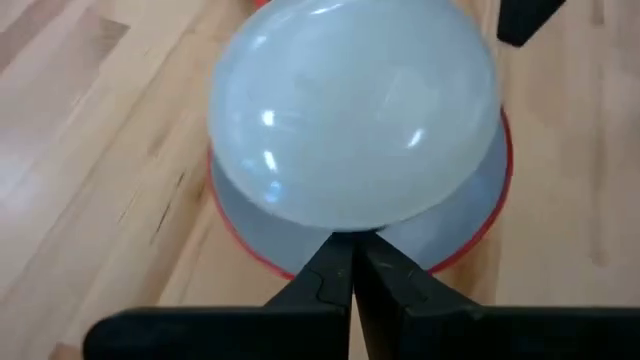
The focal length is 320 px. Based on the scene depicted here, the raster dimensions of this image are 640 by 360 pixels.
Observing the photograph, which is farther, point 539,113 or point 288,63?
point 539,113

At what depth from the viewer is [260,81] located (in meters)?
0.114

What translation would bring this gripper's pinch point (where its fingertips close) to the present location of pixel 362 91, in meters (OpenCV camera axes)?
(0.003, -0.050, 0.001)

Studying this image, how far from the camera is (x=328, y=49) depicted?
4.46 inches

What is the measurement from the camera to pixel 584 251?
269mm

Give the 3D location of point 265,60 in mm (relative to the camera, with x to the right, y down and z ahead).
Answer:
(-20, -44, 115)

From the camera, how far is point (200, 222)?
0.242m

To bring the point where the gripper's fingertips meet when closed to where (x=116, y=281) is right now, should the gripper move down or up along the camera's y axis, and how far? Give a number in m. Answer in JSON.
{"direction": "down", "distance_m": 0.049}

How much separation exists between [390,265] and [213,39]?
0.987 feet

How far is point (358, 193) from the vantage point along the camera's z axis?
10.5cm

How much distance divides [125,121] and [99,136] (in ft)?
0.074

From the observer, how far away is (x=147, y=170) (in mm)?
252

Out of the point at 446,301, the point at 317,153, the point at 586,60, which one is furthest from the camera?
the point at 586,60

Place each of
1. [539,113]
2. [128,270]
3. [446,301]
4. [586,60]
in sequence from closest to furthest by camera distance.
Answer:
[446,301]
[128,270]
[539,113]
[586,60]

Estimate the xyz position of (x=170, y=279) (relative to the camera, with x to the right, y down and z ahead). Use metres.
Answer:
(-0.107, 0.067, 0.225)

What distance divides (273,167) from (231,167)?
0.015 meters

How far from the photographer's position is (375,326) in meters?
0.077

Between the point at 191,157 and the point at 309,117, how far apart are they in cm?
18.0

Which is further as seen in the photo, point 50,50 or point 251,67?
point 50,50

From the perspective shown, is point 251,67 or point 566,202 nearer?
point 251,67

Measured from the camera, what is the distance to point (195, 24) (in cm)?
30.8

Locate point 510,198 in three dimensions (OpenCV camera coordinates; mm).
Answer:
(162, 13, 279)

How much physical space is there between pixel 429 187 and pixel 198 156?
8.15 inches

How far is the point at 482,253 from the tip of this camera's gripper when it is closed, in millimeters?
193

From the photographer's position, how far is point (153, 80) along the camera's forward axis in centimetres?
28.1

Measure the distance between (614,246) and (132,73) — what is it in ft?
1.450

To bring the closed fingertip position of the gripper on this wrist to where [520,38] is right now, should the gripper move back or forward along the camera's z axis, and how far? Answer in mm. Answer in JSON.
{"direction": "forward", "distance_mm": 22}
